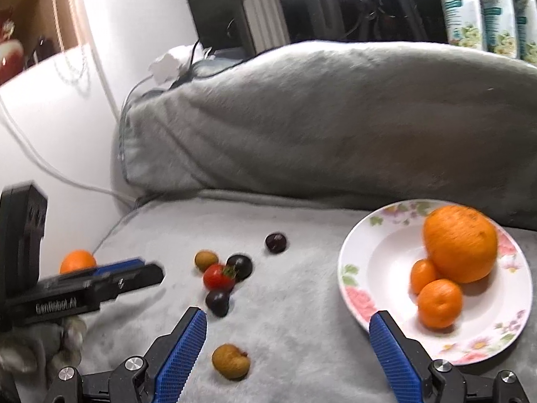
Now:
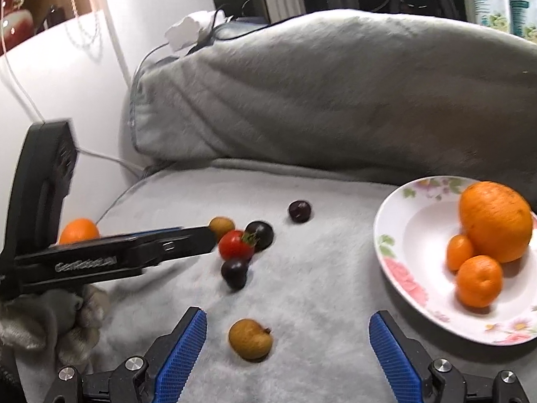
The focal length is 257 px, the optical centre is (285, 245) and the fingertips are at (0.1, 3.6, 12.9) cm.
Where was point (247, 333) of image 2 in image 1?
[227, 356]
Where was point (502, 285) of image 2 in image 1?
[462, 306]
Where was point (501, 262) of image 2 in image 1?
[462, 283]
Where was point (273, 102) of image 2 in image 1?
[248, 139]
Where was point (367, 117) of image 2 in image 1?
[335, 149]
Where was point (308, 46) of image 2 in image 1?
[277, 84]
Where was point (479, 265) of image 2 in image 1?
[438, 289]
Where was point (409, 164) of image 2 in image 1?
[379, 190]
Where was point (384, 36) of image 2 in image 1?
[347, 69]
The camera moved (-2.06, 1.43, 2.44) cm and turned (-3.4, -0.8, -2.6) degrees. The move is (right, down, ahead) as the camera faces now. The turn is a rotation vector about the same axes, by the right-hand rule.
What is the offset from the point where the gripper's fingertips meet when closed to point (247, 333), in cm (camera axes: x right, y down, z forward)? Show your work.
In image 1: (227, 356)
Lens distortion: too large to triangulate
Depth: about 16.0 cm
Right of the camera: about -2.5 cm
Down from the camera: about 5.8 cm
Offset = (right, down, depth) - fingertips = (-2.5, 5.8, 16.0) - (0.1, 3.6, 12.9) = (-2.6, 2.2, 3.1) cm
Between the fingers? no
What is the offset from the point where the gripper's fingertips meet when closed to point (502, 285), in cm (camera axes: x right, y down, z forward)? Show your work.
In image 1: (462, 306)
Lens distortion: too large to triangulate
Depth: about 15.2 cm
Right of the camera: about 17.8 cm
Down from the camera: about 3.3 cm
Offset = (right, down, depth) - fingertips = (17.8, 3.3, 15.2) - (0.1, 3.6, 12.9) = (17.7, -0.3, 2.3) cm
Between the fingers? no
